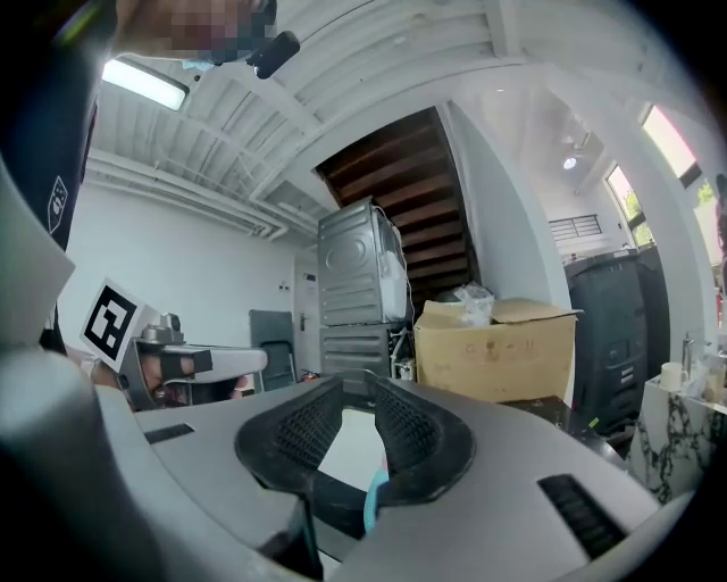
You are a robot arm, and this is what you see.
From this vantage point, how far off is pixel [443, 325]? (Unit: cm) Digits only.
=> 58
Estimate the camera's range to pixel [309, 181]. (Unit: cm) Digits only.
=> 153
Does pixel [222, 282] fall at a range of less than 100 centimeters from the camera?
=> No.
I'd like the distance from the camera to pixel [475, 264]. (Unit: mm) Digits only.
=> 2017
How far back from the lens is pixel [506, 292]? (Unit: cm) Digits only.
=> 112
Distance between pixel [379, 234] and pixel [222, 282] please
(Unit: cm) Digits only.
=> 193
